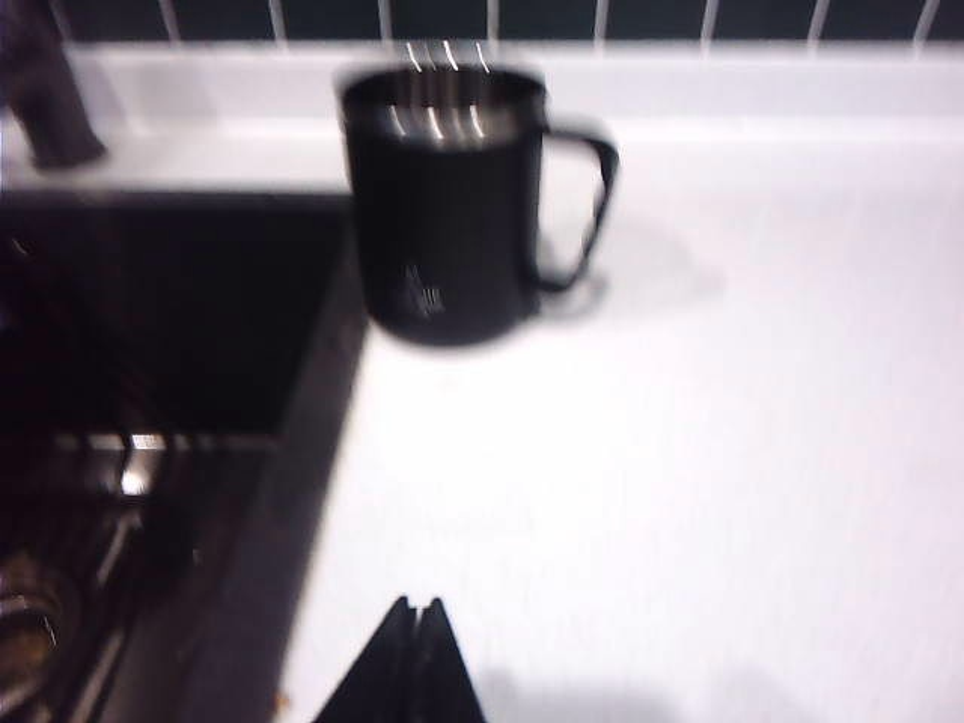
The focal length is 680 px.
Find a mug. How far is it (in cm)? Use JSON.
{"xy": [445, 204], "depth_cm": 26.3}
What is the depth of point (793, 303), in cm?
34.1
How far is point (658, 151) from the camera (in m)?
0.490
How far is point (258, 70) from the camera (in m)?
0.500
